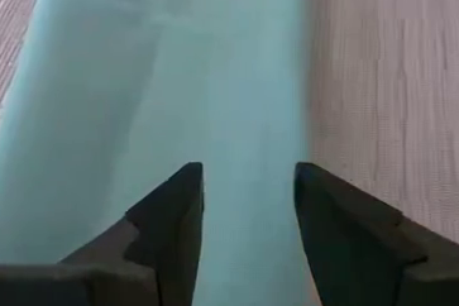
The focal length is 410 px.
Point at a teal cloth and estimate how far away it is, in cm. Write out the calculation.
Pixel: (159, 80)
Edges: (4, 104), (302, 104)
Apparent size = 302 − 4 = 298 px
True size ≈ 12.5 cm
Distance from the camera = focal length × true size ÷ apparent size = 410 × 12.5 ÷ 298 = 17.2 cm
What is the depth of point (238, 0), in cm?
20.5
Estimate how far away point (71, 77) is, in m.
0.174
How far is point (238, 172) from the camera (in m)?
0.166
